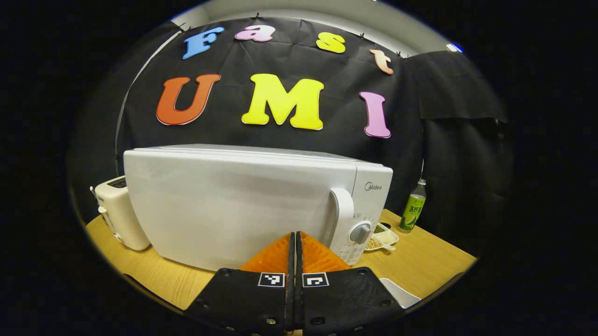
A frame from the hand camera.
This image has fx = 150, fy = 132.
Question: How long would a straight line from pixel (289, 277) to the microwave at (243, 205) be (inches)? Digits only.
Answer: 3.9

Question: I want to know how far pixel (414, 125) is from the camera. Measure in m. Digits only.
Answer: 0.713

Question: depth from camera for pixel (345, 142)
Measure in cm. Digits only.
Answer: 62.8

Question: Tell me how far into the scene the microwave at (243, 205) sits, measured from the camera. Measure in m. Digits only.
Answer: 0.144

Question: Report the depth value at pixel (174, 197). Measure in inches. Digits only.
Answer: 5.0

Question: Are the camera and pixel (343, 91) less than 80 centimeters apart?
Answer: Yes.

